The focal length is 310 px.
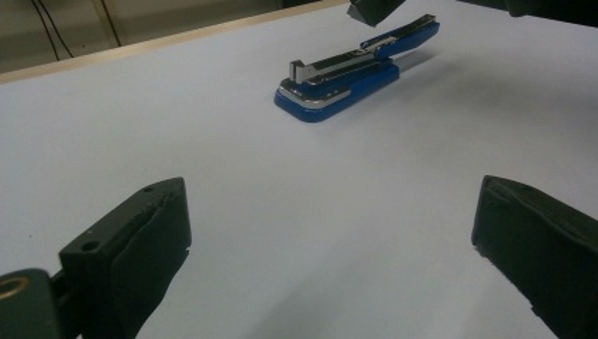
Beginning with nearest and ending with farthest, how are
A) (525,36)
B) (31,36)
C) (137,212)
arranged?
(137,212), (525,36), (31,36)

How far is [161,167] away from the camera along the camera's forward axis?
0.216 meters

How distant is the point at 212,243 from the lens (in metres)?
0.170

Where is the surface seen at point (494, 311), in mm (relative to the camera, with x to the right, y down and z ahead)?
(92, 67, 143)

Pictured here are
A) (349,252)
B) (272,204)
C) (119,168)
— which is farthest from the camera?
(119,168)

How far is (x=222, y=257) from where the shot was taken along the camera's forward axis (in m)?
0.163

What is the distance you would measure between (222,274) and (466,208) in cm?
15.0

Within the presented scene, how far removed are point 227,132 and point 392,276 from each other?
0.163 m

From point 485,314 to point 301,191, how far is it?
0.117 m

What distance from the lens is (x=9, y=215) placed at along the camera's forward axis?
18.3cm

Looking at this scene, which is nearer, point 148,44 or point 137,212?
point 137,212

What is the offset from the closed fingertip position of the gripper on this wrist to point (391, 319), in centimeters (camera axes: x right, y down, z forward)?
(3.3, 6.2, 2.7)

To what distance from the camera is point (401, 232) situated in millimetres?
176

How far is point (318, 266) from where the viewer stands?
0.160 m

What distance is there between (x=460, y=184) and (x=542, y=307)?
0.483ft

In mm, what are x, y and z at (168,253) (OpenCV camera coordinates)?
(-33, 21, 77)

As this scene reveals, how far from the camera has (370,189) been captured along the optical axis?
0.201m

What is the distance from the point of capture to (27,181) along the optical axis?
20.3 cm

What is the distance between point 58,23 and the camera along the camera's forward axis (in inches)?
43.61

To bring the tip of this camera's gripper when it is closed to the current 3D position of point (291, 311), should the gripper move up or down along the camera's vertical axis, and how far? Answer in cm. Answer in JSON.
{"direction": "down", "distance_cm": 5.9}

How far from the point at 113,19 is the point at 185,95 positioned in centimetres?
125.7

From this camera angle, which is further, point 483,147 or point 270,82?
point 270,82

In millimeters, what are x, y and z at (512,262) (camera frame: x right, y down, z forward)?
(54, 23, 77)

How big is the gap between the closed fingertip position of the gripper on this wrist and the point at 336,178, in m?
0.096

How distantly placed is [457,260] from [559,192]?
100 mm

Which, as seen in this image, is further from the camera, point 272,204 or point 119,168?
point 119,168

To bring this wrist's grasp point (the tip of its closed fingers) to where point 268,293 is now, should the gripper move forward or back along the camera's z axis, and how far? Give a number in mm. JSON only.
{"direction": "forward", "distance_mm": 36}
